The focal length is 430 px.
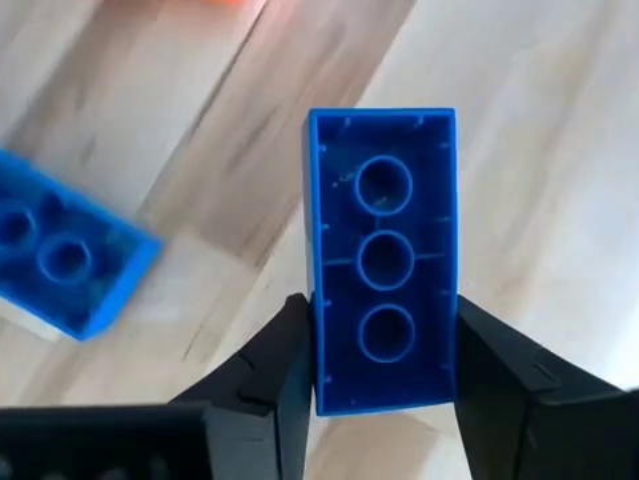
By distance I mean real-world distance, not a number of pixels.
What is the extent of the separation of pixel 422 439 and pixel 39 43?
183 mm

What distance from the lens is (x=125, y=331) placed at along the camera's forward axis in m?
0.139

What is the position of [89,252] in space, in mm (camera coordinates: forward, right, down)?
(118, -62, 3)

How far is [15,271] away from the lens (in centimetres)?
11.7

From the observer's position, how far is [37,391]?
0.442 ft

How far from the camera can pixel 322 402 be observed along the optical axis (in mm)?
88

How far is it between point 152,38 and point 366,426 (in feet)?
0.491

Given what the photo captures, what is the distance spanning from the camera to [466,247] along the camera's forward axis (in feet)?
0.515

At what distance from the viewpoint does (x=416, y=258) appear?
90 mm

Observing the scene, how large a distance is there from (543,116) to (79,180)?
168mm

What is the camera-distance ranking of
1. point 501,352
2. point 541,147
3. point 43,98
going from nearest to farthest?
point 501,352 → point 43,98 → point 541,147

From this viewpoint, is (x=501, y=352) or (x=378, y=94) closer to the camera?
(x=501, y=352)

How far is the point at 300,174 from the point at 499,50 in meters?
0.092

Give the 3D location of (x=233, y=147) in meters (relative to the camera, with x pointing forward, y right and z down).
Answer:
(0.146, -0.029, -0.031)

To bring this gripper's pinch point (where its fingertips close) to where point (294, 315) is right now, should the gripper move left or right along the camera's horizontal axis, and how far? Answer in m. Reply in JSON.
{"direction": "left", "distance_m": 0.020}

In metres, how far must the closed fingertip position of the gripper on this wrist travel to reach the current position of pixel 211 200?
0.070

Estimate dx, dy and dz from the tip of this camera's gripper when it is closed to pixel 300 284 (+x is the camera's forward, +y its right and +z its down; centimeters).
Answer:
(3.9, -2.1, -0.4)

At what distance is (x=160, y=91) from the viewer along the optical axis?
144mm

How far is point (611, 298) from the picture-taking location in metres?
0.165

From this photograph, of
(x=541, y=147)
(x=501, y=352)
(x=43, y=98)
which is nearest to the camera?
(x=501, y=352)

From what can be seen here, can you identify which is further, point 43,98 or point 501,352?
point 43,98

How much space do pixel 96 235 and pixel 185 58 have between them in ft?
0.219

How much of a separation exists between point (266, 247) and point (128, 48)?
79mm

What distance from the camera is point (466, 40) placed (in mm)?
161

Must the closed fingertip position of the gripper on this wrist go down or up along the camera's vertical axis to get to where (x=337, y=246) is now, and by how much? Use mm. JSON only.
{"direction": "up", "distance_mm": 18}

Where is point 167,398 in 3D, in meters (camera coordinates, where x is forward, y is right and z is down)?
(0.140, -0.049, 0.051)

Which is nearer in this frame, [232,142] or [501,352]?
[501,352]
